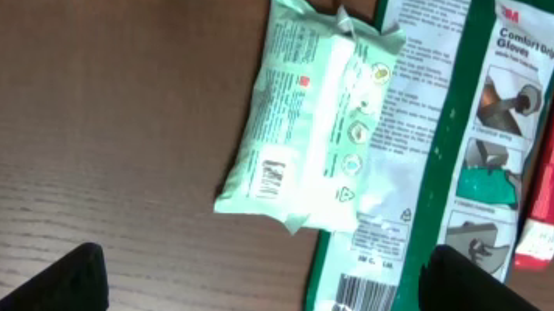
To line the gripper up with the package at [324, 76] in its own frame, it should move 35 mm to the right and 41 mm down.
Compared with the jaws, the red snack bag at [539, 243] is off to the right.
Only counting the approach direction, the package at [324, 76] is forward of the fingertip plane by 184 mm.
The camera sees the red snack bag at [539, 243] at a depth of 341 mm.
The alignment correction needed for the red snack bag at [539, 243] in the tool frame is 189 mm to the right and 168 mm down.
